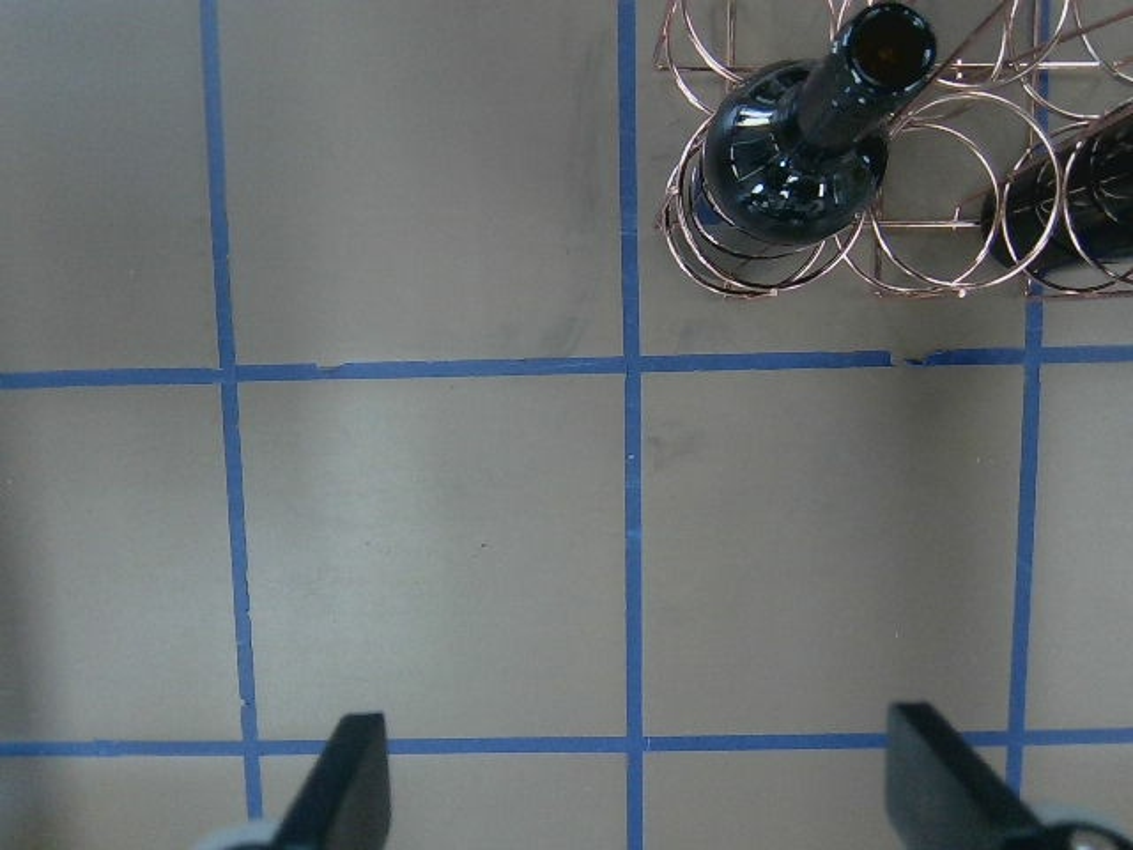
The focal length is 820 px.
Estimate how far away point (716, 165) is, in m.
0.323
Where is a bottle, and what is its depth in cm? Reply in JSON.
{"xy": [797, 142], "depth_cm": 28.4}
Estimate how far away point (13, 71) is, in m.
0.477
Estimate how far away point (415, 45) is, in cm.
47.0
